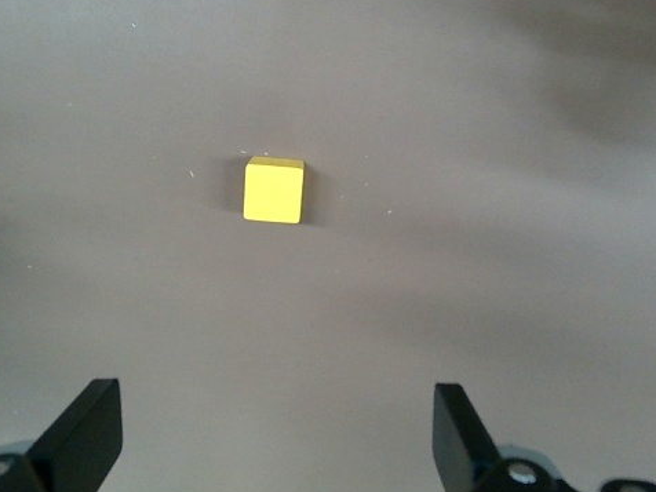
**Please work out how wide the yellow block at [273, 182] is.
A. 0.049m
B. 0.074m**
A

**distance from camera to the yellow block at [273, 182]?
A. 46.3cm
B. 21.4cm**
A

